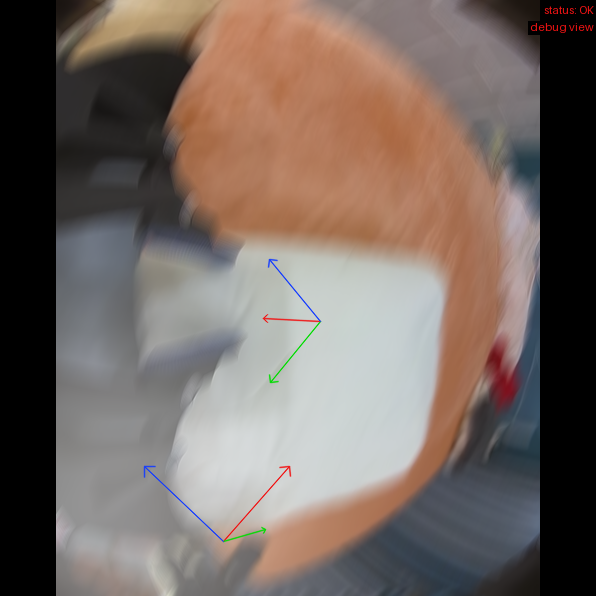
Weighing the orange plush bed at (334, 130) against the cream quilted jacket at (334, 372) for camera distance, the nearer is the cream quilted jacket.
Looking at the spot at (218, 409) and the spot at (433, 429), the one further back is the spot at (433, 429).
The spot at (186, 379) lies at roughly 70 millimeters from the camera.
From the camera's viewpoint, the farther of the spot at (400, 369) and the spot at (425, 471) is the spot at (425, 471).
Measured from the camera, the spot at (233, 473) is 122 millimeters away.
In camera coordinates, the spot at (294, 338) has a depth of 132 millimeters.
